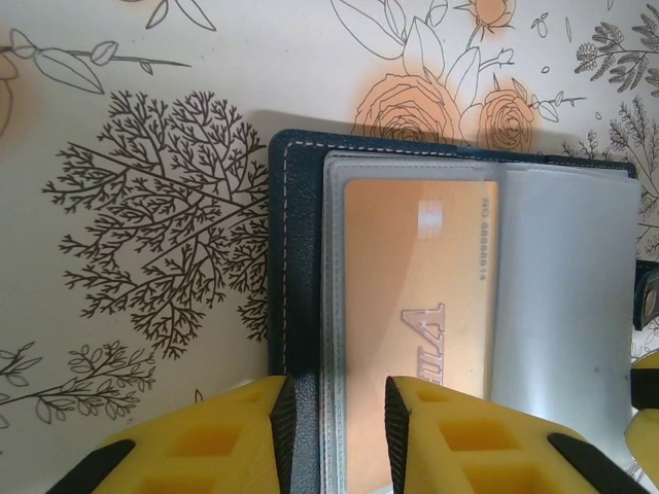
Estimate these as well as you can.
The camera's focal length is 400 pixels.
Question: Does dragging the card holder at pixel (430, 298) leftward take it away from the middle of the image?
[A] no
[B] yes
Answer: [A]

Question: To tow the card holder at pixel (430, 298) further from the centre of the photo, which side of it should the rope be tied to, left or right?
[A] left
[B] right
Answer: [B]

